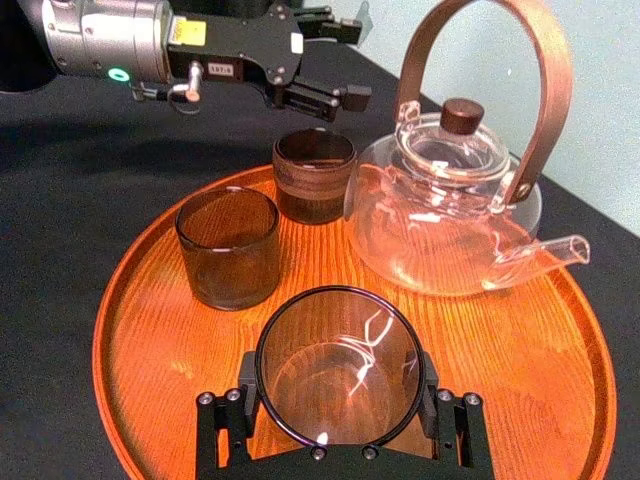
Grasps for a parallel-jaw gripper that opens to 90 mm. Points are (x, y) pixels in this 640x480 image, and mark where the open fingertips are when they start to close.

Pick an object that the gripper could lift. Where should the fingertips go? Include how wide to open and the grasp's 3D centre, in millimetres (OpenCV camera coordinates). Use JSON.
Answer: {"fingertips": [[166, 257], [294, 240]], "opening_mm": 88, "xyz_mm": [-62, 2, 274]}

